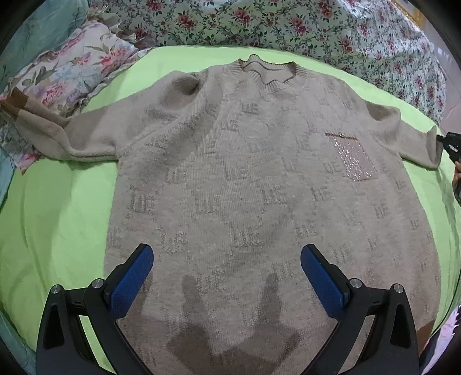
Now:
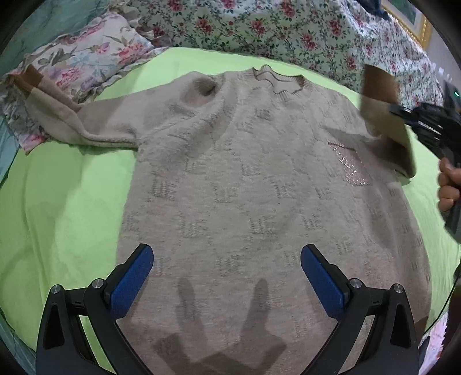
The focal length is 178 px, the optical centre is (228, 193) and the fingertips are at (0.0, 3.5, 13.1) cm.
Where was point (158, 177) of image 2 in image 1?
[136, 192]
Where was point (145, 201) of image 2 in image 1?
[125, 217]
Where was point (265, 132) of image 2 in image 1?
[253, 129]
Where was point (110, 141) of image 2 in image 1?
[93, 155]
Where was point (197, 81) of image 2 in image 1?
[177, 81]
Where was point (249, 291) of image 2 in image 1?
[232, 308]
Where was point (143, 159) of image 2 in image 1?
[123, 173]
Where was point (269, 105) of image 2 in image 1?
[257, 98]
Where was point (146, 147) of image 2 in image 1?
[126, 160]
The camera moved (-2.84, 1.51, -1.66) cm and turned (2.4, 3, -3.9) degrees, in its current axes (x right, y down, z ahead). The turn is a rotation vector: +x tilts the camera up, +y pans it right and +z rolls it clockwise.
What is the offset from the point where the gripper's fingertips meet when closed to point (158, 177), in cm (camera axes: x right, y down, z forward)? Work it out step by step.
In image 1: (136, 192)
Lens distortion: too large to triangulate
Depth ≈ 18.0 cm
Right of the camera ≈ -7.5 cm
Down from the camera ≈ -1.7 cm
Offset = (right, down, depth) − fingertips = (-7.5, -1.7, 18.0) − (0.0, 3.5, 13.1) = (-7.5, -5.2, 4.9) cm
If I closed now, would that point be between the fingertips? no
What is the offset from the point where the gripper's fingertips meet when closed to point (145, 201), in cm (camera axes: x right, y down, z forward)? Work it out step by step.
In image 1: (125, 217)
Lens distortion: too large to triangulate
Depth ≈ 16.8 cm
Right of the camera ≈ -8.4 cm
Down from the camera ≈ 0.8 cm
Offset = (right, down, depth) − fingertips = (-8.4, 0.8, 16.8) − (0.0, 3.5, 13.1) = (-8.4, -2.7, 3.7) cm
If I closed now, would that point be between the fingertips? no
